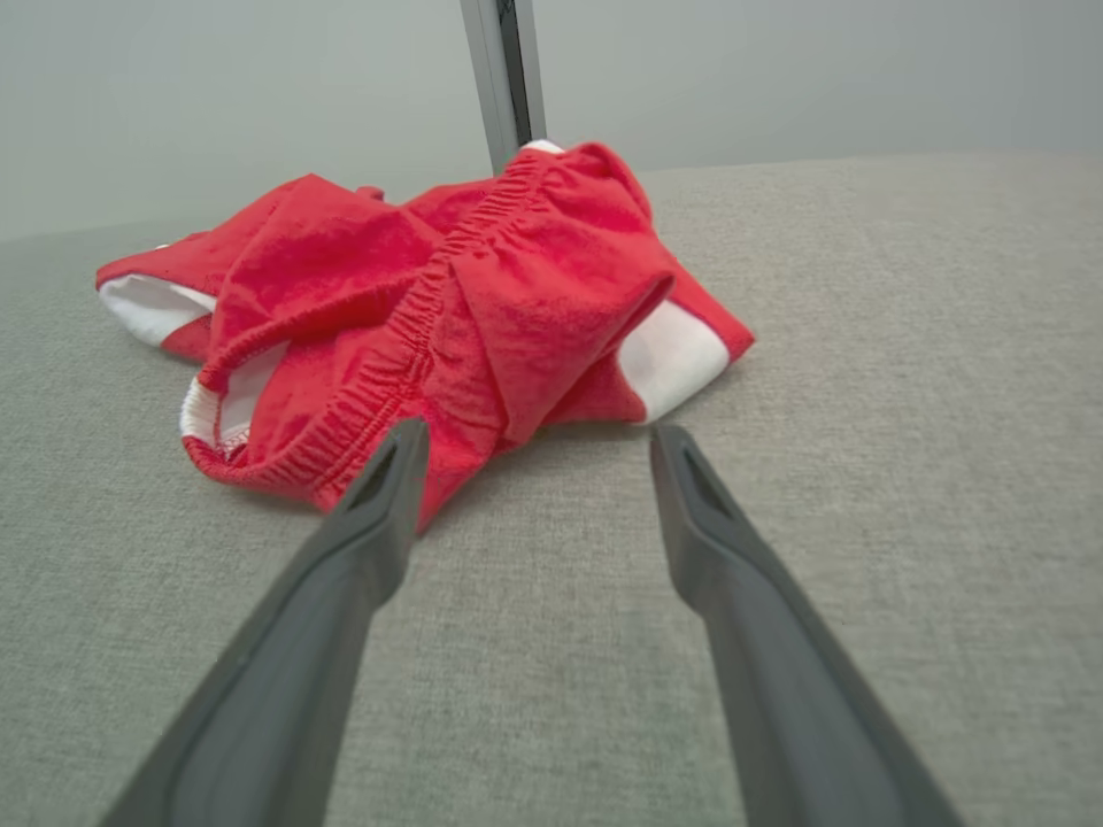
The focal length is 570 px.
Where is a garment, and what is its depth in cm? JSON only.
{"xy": [488, 308], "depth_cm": 14.8}
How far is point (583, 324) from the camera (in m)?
0.149
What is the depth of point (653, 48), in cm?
58.9
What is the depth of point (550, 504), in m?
0.166
